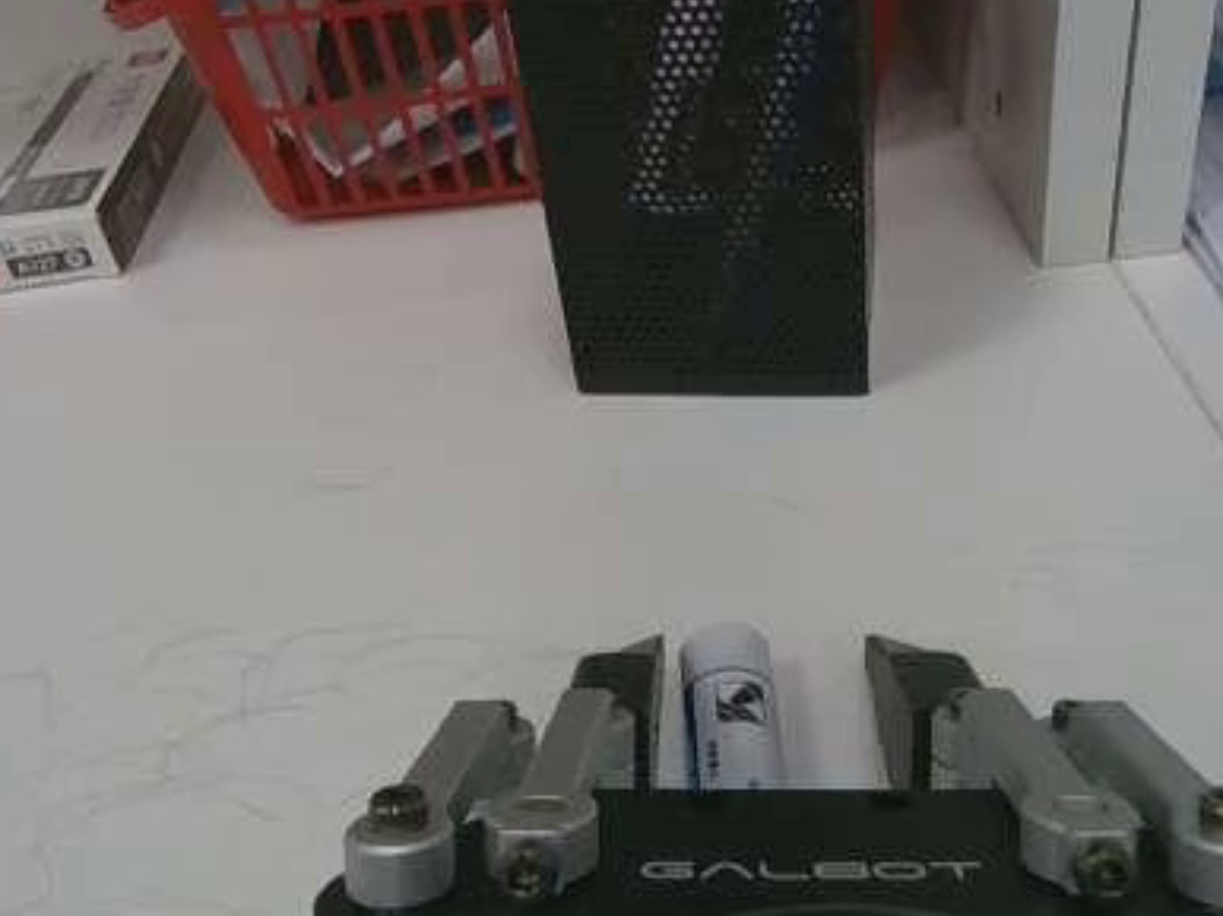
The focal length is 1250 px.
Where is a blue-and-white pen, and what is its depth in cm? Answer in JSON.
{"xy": [727, 698], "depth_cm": 20.9}
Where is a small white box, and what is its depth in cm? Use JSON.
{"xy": [68, 172], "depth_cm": 39.1}
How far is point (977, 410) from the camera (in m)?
0.287
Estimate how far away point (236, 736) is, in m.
0.231
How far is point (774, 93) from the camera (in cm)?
25.1
